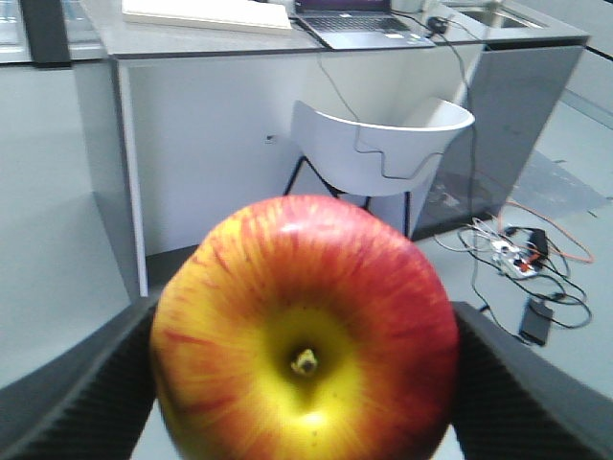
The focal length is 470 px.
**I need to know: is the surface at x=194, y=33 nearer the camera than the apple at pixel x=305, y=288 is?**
no

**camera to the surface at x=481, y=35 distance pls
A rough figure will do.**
1.6 m

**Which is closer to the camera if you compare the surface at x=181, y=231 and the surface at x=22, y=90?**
the surface at x=181, y=231

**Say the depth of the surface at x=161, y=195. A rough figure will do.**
1.7 m

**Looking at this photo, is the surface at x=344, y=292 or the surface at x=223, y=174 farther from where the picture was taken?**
the surface at x=223, y=174

